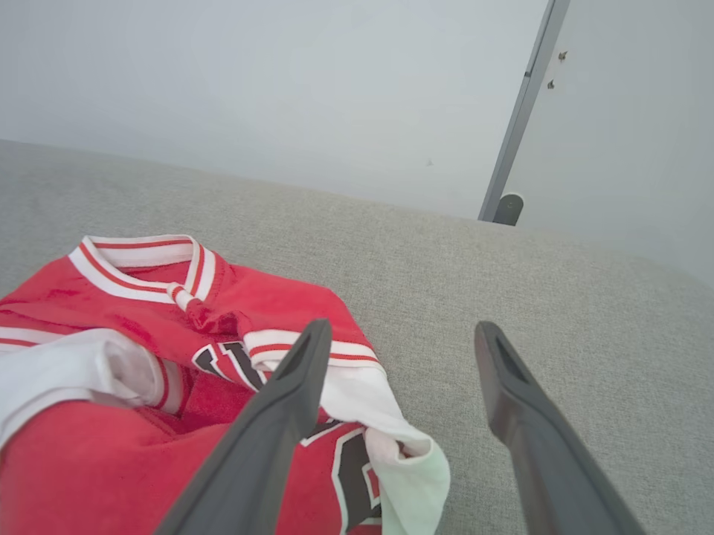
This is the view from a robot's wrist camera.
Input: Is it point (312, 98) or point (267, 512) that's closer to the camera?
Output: I'd say point (267, 512).
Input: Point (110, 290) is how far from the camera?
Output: The camera is 0.239 metres from point (110, 290).
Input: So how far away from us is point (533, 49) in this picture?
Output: Point (533, 49) sits about 0.449 metres away.
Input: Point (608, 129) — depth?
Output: Close to 0.533 metres.
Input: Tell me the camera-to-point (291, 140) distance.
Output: 0.615 metres or so.
